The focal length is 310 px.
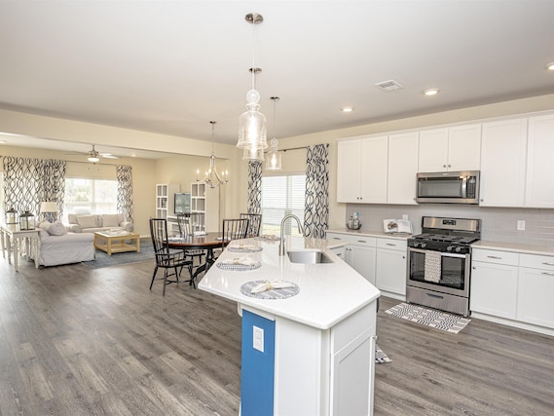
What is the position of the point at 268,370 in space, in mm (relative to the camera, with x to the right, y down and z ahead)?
(-49, 876, 1645)

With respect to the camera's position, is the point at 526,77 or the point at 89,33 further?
the point at 526,77

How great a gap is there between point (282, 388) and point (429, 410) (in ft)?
3.92

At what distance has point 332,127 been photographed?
5.24 m

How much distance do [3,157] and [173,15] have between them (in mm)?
7995

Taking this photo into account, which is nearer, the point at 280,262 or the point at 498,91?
the point at 280,262

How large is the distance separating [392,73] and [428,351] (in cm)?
263

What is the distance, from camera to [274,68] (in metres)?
2.84

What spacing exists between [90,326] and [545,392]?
4107 millimetres

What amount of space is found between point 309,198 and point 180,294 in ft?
9.23

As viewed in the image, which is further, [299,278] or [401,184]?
[401,184]

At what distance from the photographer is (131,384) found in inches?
90.4

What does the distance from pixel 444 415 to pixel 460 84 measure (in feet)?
9.92

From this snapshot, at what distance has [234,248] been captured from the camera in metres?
3.18

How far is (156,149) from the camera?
5.82 metres

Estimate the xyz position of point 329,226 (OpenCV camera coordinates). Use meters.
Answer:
(0.95, 0.34, 5.58)

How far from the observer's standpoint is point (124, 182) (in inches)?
371

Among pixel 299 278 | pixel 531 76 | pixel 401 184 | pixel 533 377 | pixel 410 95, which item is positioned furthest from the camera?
pixel 401 184

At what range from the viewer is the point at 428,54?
101 inches

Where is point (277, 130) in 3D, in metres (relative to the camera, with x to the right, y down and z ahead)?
(-0.01, -1.39, 5.47)

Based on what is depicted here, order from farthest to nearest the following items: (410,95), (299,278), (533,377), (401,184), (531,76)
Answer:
(401,184), (410,95), (531,76), (533,377), (299,278)

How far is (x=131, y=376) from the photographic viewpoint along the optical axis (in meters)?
2.39

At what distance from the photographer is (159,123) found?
4.96 meters
